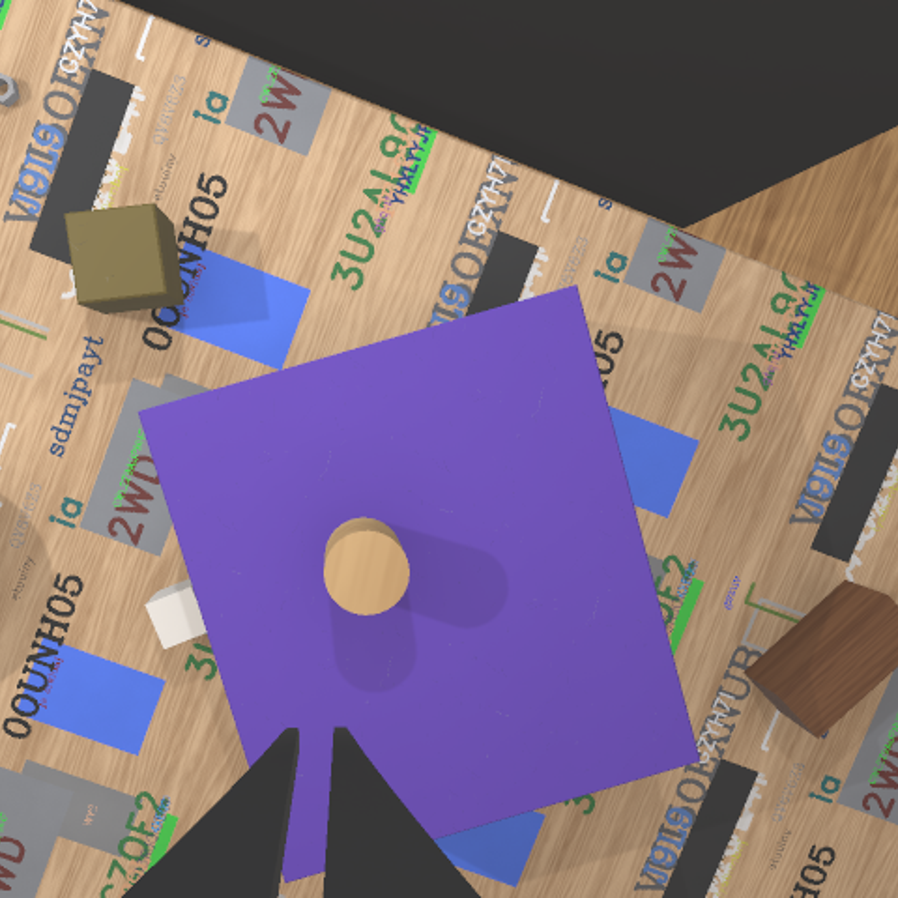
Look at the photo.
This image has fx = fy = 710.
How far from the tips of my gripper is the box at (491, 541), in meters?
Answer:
0.162
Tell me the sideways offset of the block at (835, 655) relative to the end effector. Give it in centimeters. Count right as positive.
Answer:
25.0
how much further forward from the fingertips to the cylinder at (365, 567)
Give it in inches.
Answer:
4.7
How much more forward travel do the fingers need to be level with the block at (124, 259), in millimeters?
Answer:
200
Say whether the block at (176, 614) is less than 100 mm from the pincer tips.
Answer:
No
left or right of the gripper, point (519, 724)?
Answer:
right
